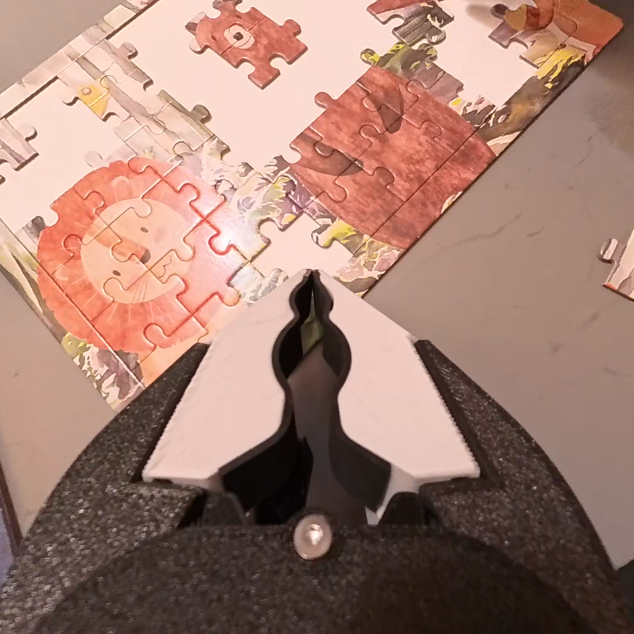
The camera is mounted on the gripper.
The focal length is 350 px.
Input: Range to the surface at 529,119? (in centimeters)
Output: Roughly 16.6 centimeters
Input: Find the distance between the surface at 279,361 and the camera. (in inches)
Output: Roughly 3.6 inches
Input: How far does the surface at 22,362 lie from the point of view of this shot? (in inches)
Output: Roughly 6.1 inches
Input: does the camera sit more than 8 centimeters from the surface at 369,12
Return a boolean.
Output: True
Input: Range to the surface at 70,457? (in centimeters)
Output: Roughly 14.6 centimeters
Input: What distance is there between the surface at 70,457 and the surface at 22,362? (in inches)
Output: Roughly 1.9 inches
